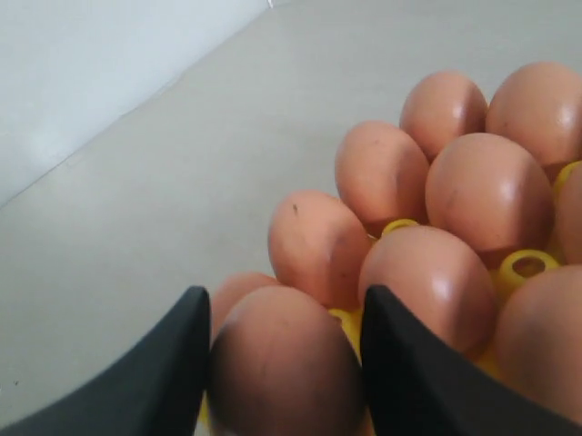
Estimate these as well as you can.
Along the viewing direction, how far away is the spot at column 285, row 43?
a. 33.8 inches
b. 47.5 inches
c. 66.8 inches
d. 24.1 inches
d. 24.1 inches
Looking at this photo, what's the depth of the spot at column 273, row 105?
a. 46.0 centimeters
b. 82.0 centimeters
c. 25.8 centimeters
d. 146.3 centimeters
a. 46.0 centimeters
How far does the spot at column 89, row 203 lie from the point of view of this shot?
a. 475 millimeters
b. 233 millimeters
a. 475 millimeters
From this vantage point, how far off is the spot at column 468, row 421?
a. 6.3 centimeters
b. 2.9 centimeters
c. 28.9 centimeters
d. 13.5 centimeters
a. 6.3 centimeters
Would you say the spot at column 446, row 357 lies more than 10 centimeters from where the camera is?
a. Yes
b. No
b. No
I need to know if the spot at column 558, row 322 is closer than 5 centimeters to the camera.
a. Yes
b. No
b. No
